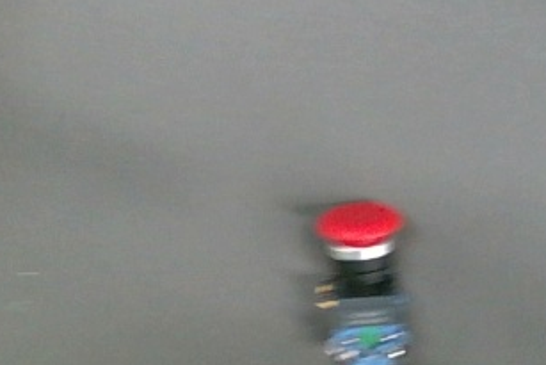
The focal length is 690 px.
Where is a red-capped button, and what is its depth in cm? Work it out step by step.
Pixel: (367, 221)
Endpoints: (315, 224), (402, 224)
Apparent span = 402 - 315 = 87 px
Actual span: about 4.2 cm
Distance = focal length * actual span / apparent span = 690 * 4.2 / 87 = 33.3 cm
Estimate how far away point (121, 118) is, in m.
0.335
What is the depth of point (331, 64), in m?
0.327
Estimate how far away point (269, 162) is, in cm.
34.0
